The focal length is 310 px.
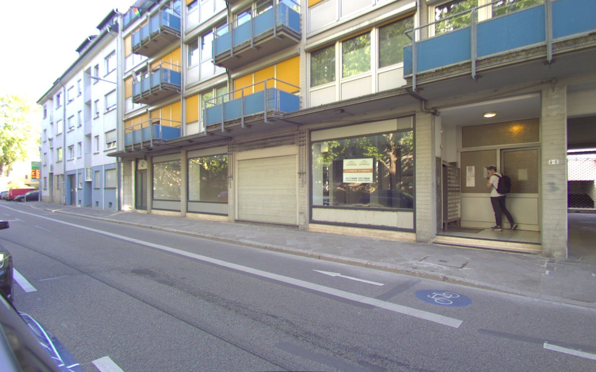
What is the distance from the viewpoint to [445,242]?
303 inches

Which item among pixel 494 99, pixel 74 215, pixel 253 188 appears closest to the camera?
pixel 494 99

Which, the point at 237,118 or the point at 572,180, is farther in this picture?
the point at 237,118

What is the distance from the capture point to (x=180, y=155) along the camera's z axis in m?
15.9

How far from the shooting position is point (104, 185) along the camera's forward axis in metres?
23.6

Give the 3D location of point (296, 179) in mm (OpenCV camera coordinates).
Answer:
(126, -193, 10845)

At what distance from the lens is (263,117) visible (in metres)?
9.80

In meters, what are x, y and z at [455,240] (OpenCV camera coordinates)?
(4.01, 1.34, 7.66)

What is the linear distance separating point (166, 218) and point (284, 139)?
29.4 ft

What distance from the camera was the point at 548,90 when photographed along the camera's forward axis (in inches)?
251

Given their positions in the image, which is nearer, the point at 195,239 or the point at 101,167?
the point at 195,239

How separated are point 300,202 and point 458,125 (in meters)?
5.51

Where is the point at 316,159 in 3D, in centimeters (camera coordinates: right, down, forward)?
(81, -86, 1065)

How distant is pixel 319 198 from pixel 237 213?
13.2 ft

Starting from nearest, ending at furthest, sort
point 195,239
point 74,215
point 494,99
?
point 494,99 < point 195,239 < point 74,215

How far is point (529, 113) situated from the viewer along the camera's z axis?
27.2 feet

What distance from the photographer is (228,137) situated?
515 inches

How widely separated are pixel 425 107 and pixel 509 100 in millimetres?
1749

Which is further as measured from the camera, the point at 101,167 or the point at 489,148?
the point at 101,167

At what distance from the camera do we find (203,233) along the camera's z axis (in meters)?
10.8

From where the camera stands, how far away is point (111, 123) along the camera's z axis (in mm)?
22416

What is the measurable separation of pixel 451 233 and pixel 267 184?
650 centimetres

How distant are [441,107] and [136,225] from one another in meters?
13.0
